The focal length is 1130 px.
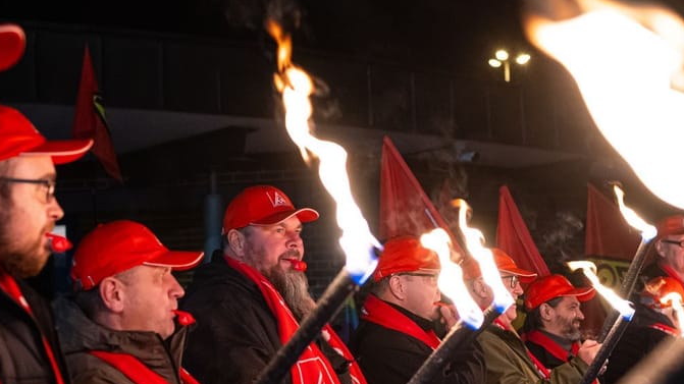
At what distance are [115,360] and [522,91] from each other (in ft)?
58.8

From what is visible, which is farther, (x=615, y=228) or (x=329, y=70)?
(x=329, y=70)

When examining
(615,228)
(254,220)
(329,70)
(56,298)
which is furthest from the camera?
(329,70)

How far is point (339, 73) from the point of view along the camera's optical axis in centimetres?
1854

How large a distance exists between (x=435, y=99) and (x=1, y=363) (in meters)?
17.0

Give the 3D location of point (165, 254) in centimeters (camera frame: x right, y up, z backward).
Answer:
(-69, -24, -441)

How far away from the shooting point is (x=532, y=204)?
934 inches

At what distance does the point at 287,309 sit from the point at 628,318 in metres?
1.65

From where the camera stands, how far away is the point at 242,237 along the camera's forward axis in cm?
562

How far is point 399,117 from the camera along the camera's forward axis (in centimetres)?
1916

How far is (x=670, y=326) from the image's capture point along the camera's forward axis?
7.73m

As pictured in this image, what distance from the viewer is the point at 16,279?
323cm

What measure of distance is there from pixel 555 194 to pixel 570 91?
2.68m

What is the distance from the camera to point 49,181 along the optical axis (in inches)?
131

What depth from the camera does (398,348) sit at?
6.09 m

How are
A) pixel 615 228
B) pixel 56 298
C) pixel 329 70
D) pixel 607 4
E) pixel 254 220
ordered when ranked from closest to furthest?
pixel 607 4 → pixel 56 298 → pixel 254 220 → pixel 615 228 → pixel 329 70

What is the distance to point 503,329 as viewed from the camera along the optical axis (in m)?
7.27

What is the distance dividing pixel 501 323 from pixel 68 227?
591 inches

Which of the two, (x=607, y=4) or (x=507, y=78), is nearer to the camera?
(x=607, y=4)

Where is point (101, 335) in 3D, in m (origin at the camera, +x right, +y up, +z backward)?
(-0.86, -0.51, -4.04)

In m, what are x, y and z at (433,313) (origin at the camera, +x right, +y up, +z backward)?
(0.53, -0.70, -6.51)

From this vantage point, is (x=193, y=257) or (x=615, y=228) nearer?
(x=193, y=257)

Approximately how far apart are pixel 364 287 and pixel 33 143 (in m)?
3.95
